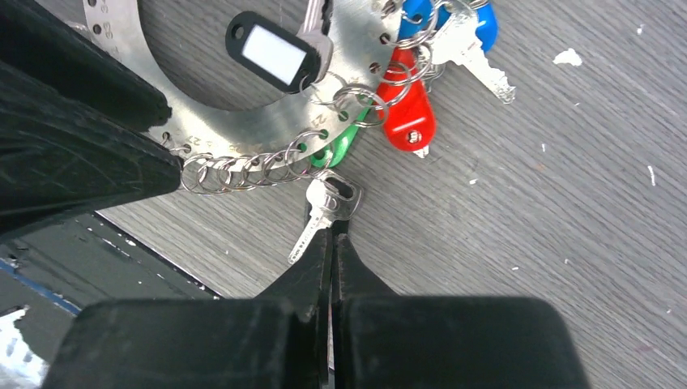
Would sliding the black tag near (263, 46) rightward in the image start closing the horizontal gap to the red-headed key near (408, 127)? yes
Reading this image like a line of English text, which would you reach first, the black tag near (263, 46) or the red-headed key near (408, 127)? the black tag
